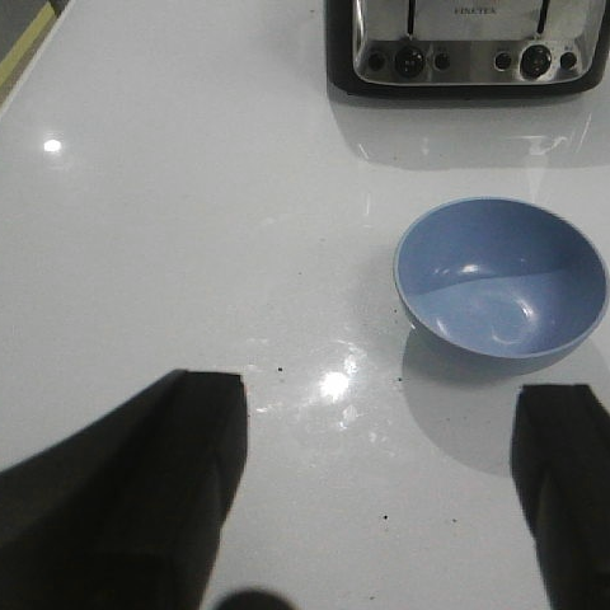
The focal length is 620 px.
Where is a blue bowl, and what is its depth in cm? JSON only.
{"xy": [500, 280], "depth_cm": 45.2}
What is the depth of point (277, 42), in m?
0.674
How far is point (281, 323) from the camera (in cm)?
43.1
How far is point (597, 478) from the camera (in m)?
0.086
